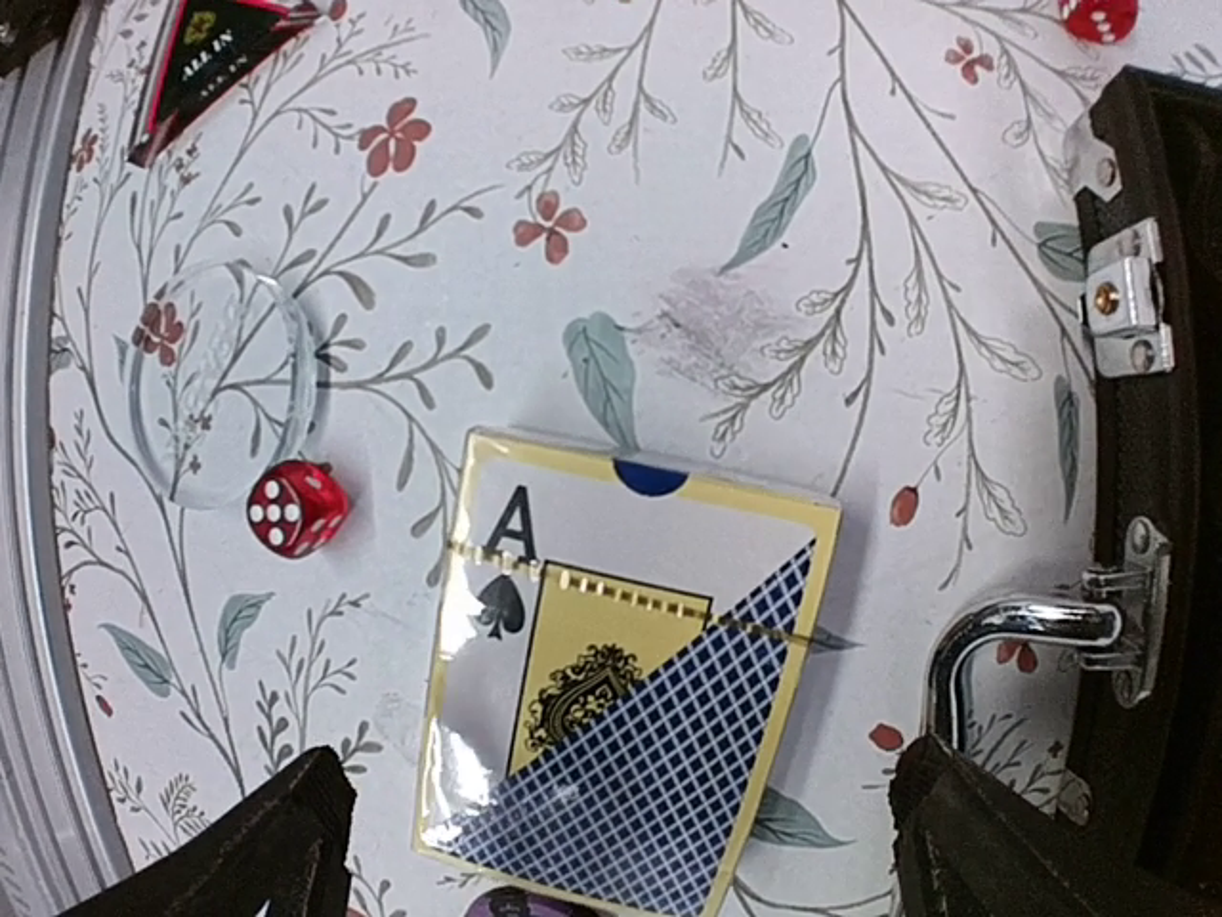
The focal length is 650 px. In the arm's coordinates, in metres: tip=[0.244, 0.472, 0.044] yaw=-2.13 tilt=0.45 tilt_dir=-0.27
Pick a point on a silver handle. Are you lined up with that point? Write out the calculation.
Silver handle: at (1032, 623)
Where the gripper would land: (633, 751)
Error right in the picture ≈ 0.072 m
Error up in the picture ≈ 0.020 m
Picture right, in the arm's axes = (cos(yaw), sin(yaw)) = (cos(-2.13), sin(-2.13)) = (-0.531, -0.848)
Picture up, in the arm's axes = (-sin(yaw), cos(yaw)) = (0.848, -0.531)
Move = error right × picture right + error up × picture up = 0.072 × (-0.531, -0.848) + 0.020 × (0.848, -0.531) = (-0.021, -0.072) m
New position = tip + move = (0.244, 0.472) + (-0.021, -0.072) = (0.223, 0.400) m
Length of the move = √((-0.021)² + (-0.072)²) = 0.075 m
Lined up (within 0.02 m)? 0.075 ≥ 0.02, so no
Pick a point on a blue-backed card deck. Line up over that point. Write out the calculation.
Blue-backed card deck: at (619, 688)
Where the gripper would land: (633, 751)
Error right in the picture ≈ -0.002 m
Error up in the picture ≈ 0.013 m
Picture right, in the arm's axes = (cos(yaw), sin(yaw)) = (cos(-2.13), sin(-2.13)) = (-0.531, -0.848)
Picture up, in the arm's axes = (-sin(yaw), cos(yaw)) = (0.848, -0.531)
Move = error right × picture right + error up × picture up = -0.002 × (-0.531, -0.848) + 0.013 × (0.848, -0.531) = (0.012, -0.005) m
New position = tip + move = (0.244, 0.472) + (0.012, -0.005) = (0.256, 0.467) m
Length of the move = √(0.012² + (-0.005)²) = 0.013 m
Lined up already (within 0.02 m)? 0.013 < 0.02, so yes
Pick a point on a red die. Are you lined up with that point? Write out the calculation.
Red die: at (296, 507)
Where the gripper would land: (633, 751)
Error right in the picture ≈ -0.068 m
Error up in the picture ≈ 0.043 m
Picture right, in the arm's axes = (cos(yaw), sin(yaw)) = (cos(-2.13), sin(-2.13)) = (-0.531, -0.848)
Picture up, in the arm's axes = (-sin(yaw), cos(yaw)) = (0.848, -0.531)
Move = error right × picture right + error up × picture up = -0.068 × (-0.531, -0.848) + 0.043 × (0.848, -0.531) = (0.073, 0.035) m
New position = tip + move = (0.244, 0.472) + (0.073, 0.035) = (0.317, 0.507) m
Length of the move = √(0.073² + 0.035²) = 0.081 m
Lined up (within 0.02 m)? 0.081 ≥ 0.02, so no
